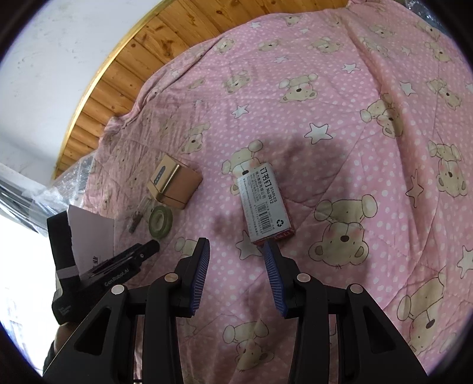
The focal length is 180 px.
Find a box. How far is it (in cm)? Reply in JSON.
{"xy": [266, 216], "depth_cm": 15.0}
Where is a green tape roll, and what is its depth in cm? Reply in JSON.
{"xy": [160, 223], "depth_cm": 25.1}
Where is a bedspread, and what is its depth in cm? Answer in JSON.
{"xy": [355, 100], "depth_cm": 15.1}
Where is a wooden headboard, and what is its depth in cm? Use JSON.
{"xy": [117, 75], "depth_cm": 38.6}
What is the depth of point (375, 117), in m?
0.133
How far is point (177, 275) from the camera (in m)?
0.078
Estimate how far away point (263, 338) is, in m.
0.119
